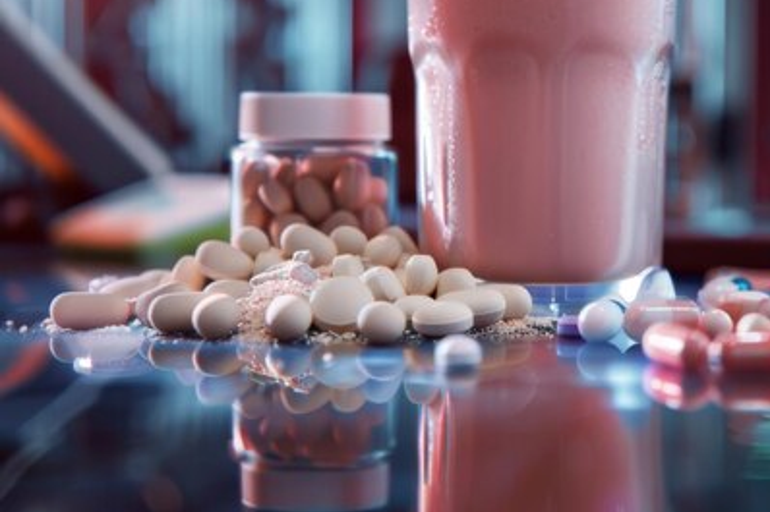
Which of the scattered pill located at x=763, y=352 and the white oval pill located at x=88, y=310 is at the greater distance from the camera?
The white oval pill sits farther back.

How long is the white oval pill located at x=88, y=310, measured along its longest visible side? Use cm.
2.1 cm.

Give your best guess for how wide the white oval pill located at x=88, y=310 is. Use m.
My estimate is 0.010 m.

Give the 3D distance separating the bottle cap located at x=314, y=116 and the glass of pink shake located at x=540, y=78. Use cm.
Close to 7.9 cm.

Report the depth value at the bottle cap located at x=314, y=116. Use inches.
It's 25.0 in away.

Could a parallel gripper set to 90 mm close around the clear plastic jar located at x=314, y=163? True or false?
true

